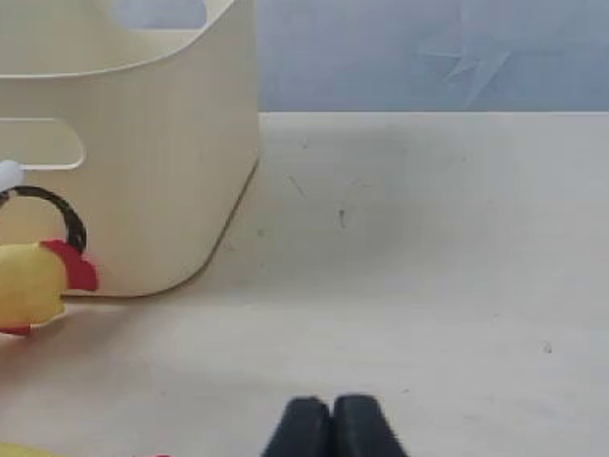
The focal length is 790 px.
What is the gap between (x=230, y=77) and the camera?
0.500 metres

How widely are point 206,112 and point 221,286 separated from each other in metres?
0.103

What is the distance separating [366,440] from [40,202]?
364 mm

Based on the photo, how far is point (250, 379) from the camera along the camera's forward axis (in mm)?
400

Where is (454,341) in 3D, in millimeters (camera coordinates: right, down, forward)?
(79, 60, 413)

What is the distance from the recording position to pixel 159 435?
0.372 m

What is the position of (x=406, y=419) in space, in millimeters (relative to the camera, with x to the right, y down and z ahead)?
(48, 90, 367)

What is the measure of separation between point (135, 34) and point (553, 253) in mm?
368

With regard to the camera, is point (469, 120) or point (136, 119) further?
point (469, 120)

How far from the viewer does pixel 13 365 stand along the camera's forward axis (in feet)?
1.397

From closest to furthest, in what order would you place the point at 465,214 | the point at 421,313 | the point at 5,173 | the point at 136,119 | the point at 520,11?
the point at 5,173
the point at 136,119
the point at 421,313
the point at 465,214
the point at 520,11

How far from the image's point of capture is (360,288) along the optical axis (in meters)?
0.461

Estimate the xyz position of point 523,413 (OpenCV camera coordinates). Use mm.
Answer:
(103, 86, 365)

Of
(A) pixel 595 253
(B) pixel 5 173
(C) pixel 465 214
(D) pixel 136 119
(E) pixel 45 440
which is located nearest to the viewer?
(B) pixel 5 173

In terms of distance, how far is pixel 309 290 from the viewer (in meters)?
0.465

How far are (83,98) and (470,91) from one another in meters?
0.496

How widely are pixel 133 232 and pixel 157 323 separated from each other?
53 millimetres

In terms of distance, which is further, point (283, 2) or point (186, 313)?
point (283, 2)

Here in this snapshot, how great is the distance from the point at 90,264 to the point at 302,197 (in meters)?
0.172

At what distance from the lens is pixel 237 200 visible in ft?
1.810

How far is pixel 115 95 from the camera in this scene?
39.0 centimetres

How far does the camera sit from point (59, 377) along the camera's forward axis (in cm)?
41.2

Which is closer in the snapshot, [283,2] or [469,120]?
[469,120]
